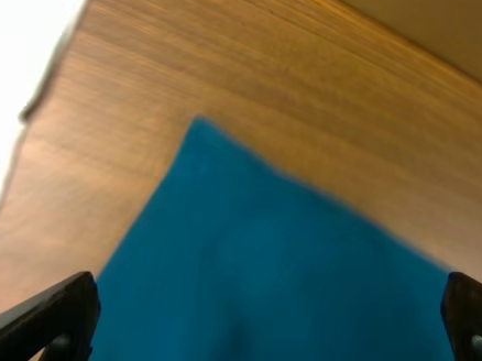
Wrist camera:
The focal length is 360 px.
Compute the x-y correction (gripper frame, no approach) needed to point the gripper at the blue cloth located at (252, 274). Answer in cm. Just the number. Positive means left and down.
1.2, 8.7
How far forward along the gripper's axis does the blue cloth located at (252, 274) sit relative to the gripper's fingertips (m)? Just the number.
0.097
